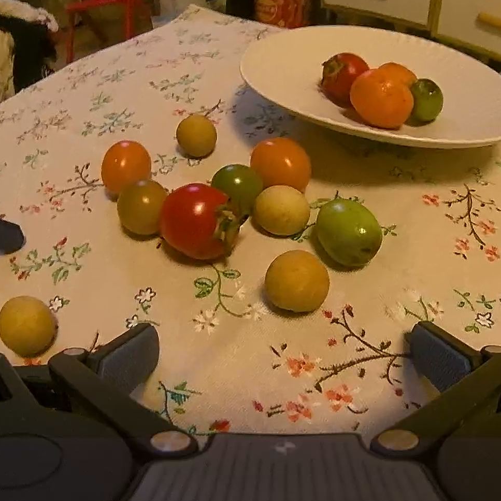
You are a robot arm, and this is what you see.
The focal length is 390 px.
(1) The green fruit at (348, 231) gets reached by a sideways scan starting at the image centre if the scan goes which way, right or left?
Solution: Right
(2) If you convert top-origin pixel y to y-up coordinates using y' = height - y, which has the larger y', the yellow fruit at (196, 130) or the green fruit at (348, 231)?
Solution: The yellow fruit
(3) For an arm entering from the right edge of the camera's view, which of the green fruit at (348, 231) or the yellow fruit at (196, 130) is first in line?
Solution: The green fruit
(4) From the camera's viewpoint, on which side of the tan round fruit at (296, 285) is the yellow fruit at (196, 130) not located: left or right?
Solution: Right
